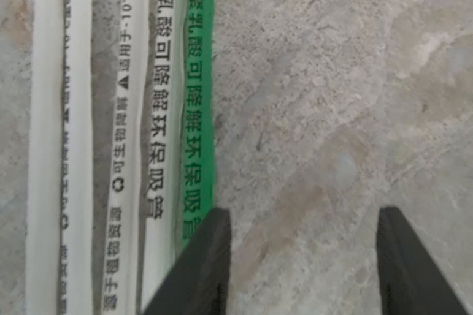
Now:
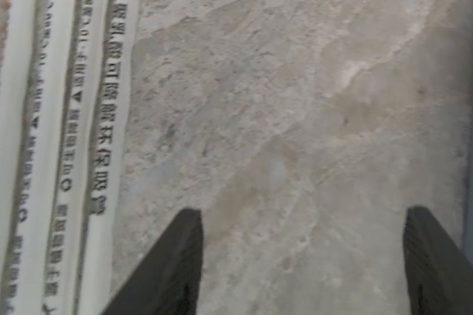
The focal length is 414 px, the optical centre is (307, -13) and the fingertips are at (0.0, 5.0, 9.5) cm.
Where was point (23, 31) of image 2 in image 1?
[51, 10]
